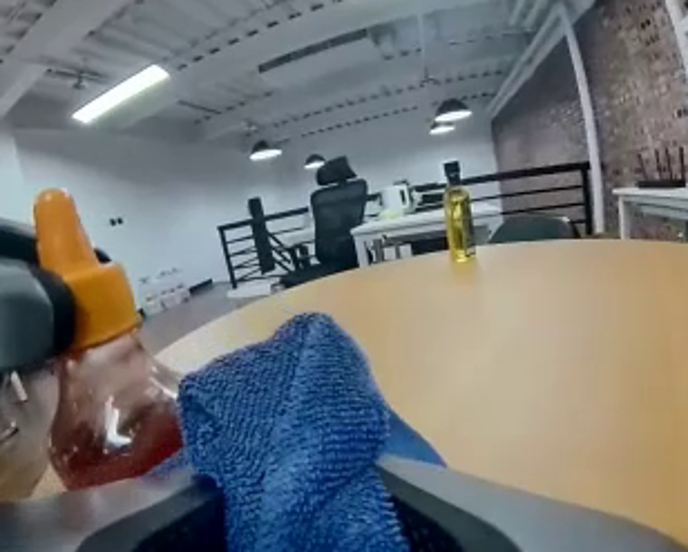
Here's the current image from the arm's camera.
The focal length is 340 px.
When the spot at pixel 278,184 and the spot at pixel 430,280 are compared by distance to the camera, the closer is the spot at pixel 430,280.
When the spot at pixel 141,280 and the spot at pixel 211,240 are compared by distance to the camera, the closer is the spot at pixel 141,280.
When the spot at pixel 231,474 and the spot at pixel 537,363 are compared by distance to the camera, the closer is the spot at pixel 231,474.
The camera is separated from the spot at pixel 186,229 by 16.9ft.
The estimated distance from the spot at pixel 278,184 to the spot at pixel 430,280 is 17.0ft.
